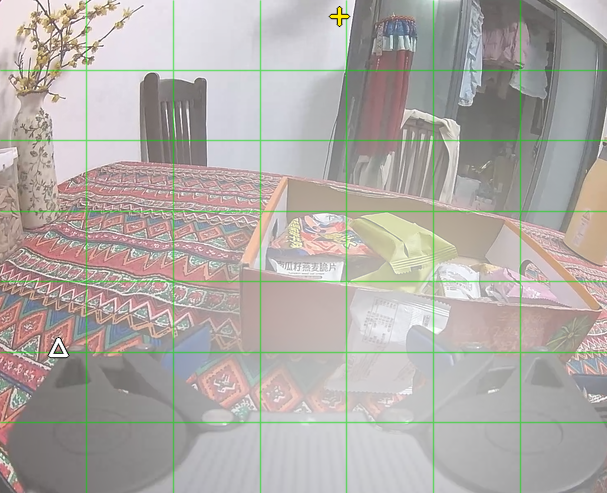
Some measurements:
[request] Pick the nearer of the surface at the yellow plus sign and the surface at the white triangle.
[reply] The surface at the white triangle.
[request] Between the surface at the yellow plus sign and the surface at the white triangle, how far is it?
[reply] 2006 millimeters.
